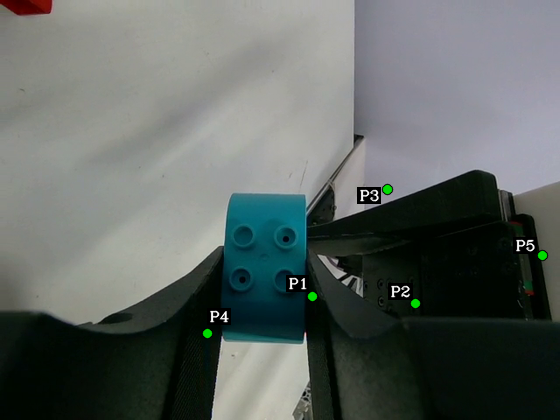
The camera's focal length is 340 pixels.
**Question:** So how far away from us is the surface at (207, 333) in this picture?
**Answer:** About 0.103 meters

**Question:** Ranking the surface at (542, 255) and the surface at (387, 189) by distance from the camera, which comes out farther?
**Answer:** The surface at (387, 189)

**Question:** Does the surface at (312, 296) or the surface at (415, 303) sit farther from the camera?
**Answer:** The surface at (415, 303)

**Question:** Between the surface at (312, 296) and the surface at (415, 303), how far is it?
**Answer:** About 0.094 meters

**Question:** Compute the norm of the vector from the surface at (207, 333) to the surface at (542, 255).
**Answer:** About 0.135 meters

